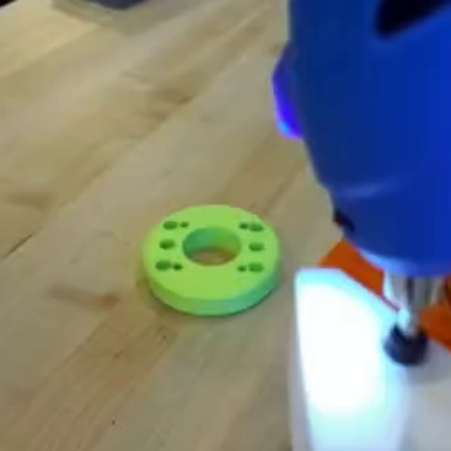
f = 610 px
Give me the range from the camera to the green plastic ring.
roughly 38.3 cm
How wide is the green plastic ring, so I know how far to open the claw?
roughly 8.5 cm
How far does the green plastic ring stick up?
roughly 2.1 cm
